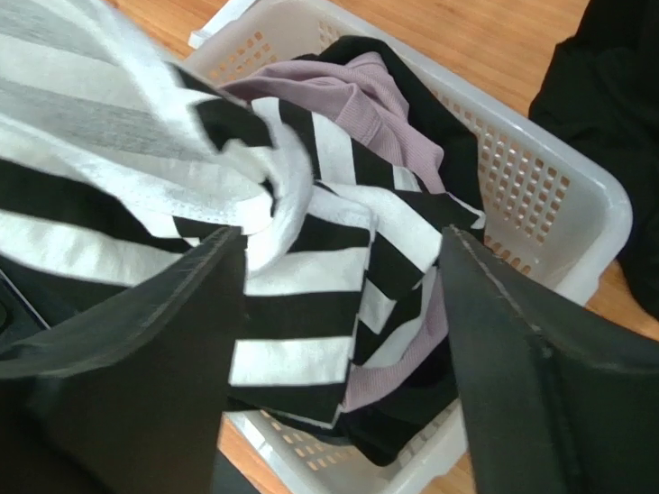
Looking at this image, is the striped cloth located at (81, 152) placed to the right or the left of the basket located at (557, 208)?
left

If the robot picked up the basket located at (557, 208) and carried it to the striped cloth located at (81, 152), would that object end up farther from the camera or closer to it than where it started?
closer

